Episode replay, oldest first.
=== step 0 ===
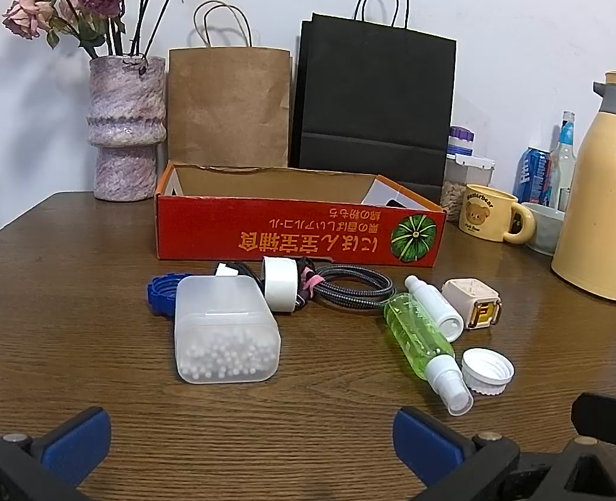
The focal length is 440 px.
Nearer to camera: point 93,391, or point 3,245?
point 93,391
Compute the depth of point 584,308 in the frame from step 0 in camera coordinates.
48.2 centimetres
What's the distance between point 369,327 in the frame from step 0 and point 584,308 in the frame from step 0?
32.2 centimetres
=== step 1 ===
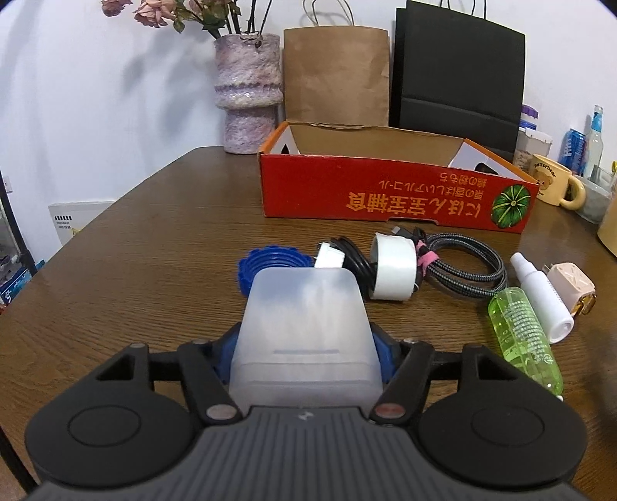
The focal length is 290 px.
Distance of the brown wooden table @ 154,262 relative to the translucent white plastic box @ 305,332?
19.2 centimetres
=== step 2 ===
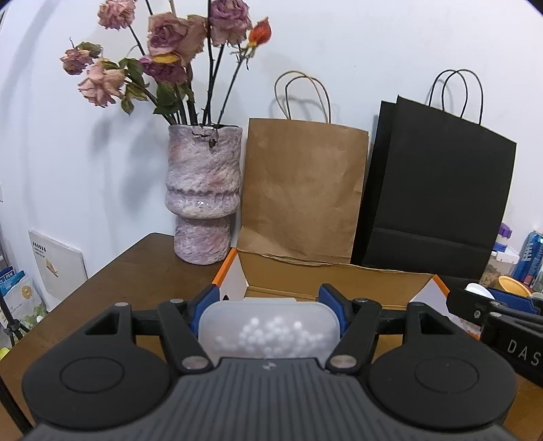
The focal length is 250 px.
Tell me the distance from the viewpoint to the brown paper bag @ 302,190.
41.4 centimetres
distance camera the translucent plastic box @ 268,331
9.4 centimetres
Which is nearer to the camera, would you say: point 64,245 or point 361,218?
point 361,218
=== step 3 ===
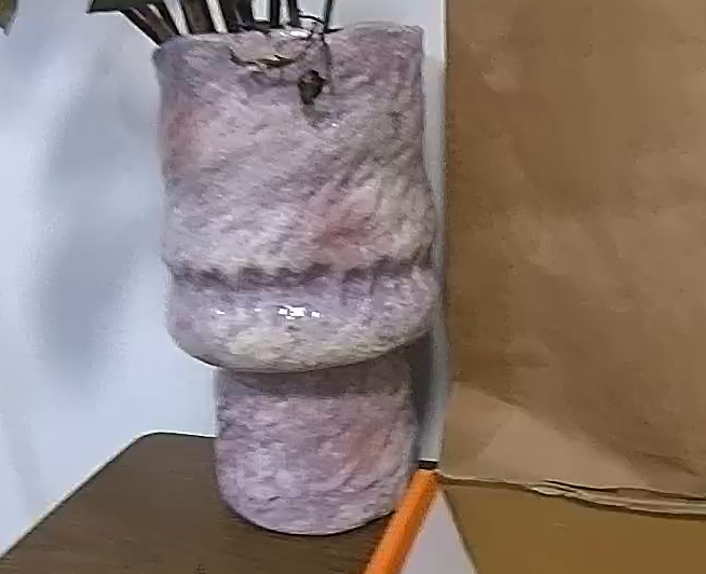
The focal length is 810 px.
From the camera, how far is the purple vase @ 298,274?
34.4 centimetres
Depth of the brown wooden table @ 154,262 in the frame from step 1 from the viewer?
24.2 centimetres
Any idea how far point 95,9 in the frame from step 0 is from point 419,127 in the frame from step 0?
54.3 centimetres
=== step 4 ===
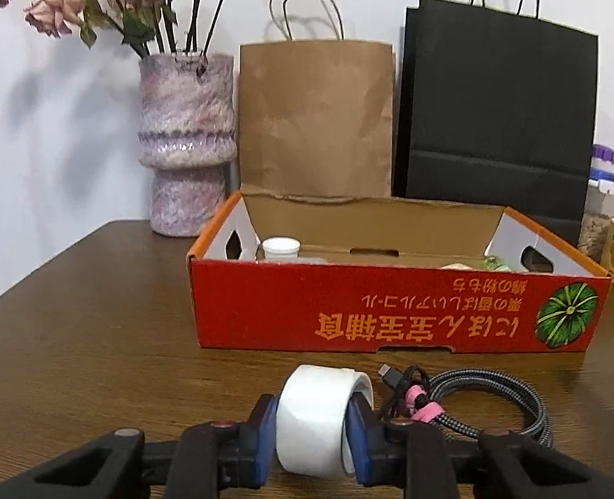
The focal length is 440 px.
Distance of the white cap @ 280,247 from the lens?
49.0 centimetres
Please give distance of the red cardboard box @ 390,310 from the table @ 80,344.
24.3 centimetres
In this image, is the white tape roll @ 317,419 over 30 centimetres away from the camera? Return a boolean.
false
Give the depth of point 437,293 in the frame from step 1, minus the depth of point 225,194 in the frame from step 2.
-19.9 centimetres
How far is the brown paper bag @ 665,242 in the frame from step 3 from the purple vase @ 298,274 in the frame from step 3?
16.0 centimetres
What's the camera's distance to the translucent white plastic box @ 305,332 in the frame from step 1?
11.4 centimetres
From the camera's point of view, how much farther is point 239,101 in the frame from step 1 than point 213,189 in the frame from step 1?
7.4 centimetres
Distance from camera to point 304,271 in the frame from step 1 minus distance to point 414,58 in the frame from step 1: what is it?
-23.8 centimetres
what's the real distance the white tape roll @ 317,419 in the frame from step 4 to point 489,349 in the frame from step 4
23.2 centimetres
